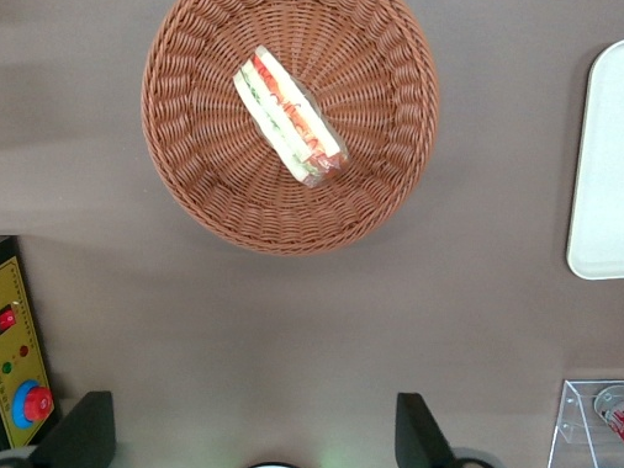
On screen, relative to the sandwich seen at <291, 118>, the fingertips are lower.
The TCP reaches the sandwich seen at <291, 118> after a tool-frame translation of 1.1 centimetres to the right, 12.1 centimetres up and 28.9 centimetres forward.
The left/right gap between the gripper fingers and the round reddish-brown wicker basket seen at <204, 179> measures 8.5 centimetres to the left.
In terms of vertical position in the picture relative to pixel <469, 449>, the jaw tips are further up.
